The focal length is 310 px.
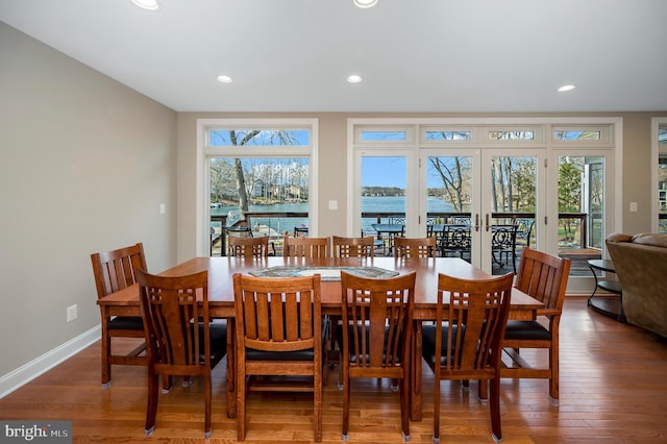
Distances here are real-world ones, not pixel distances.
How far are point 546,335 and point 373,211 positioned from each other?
2.64 m

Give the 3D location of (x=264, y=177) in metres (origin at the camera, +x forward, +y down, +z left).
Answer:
(4.34, -0.63, 0.98)

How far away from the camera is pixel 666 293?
2.50 m

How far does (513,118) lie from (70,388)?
522 centimetres

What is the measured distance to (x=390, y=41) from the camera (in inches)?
90.2

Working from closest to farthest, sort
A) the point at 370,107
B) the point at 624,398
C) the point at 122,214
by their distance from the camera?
the point at 624,398 < the point at 122,214 < the point at 370,107

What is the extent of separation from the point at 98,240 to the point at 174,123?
1905mm

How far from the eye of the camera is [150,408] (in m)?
1.65

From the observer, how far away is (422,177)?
4.18 m

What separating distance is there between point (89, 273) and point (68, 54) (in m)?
1.85

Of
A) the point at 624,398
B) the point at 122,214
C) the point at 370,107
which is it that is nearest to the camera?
the point at 624,398

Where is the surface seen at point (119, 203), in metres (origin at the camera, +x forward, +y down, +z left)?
(3.10, -0.18, 2.17)

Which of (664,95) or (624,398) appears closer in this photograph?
(624,398)

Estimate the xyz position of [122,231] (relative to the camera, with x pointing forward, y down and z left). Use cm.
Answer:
(314, 10, 217)

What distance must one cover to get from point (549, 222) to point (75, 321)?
5438 mm

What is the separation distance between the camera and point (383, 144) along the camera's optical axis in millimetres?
4160

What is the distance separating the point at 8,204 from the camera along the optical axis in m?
2.09

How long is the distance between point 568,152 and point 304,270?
405cm

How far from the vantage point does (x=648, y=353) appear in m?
2.56

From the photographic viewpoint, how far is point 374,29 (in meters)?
2.15

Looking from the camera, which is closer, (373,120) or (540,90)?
(540,90)

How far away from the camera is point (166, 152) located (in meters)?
3.87

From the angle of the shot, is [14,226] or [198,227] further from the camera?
[198,227]
